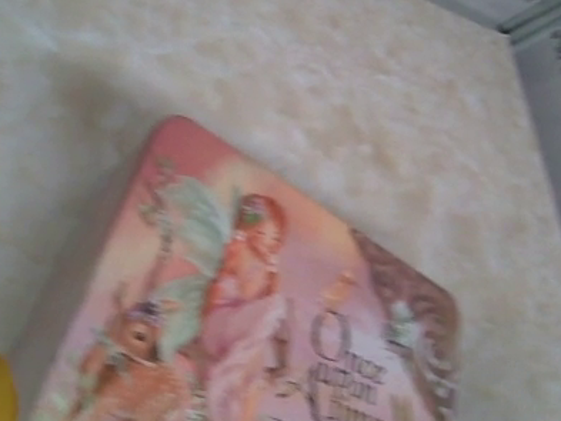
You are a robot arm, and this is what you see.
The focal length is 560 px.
Q1. How much farther forward along the gripper's pointing direction is the pink illustrated tin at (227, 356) than the fingertips?
A1. Approx. 13.1 centimetres.

Q2. Relative to my fingertips, how far to the side is the pink illustrated tin?
A2. It comes to 3.0 centimetres left.

